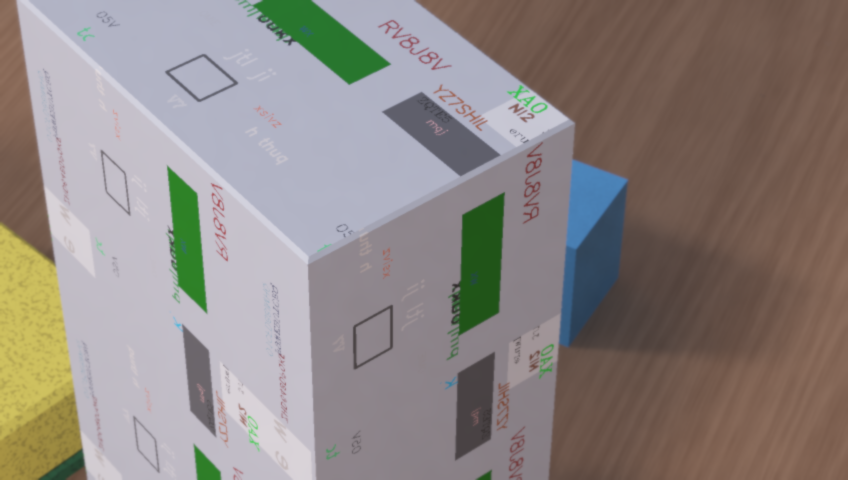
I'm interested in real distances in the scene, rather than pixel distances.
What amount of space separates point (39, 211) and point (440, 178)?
0.908ft

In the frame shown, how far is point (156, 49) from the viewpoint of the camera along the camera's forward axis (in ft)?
1.325

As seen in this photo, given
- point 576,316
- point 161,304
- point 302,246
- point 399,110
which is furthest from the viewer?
point 576,316

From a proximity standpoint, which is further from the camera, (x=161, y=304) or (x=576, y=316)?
(x=576, y=316)

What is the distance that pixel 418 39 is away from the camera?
407mm

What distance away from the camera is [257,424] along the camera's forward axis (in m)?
0.412

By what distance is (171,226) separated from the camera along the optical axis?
0.404m

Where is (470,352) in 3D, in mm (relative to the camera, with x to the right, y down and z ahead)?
(9, 21, 411)

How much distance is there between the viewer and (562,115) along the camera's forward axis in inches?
15.39

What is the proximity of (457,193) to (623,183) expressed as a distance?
212 mm

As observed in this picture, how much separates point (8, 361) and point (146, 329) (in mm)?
115

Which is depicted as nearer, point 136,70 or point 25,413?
point 136,70

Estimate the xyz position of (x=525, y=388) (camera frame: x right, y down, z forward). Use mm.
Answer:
(20, 30, 431)

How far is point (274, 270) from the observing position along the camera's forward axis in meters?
0.375

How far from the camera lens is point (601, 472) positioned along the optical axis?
559mm

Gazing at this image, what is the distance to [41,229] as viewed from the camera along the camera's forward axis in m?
0.624

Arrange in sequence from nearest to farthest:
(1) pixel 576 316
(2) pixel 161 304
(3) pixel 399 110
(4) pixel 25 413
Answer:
1. (3) pixel 399 110
2. (2) pixel 161 304
3. (4) pixel 25 413
4. (1) pixel 576 316

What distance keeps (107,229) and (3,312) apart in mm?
133

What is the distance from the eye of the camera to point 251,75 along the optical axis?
1.307ft

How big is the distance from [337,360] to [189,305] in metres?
0.043

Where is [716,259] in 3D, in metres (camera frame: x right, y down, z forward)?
(0.084, 0.006, 0.618)

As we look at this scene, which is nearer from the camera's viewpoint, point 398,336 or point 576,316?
point 398,336
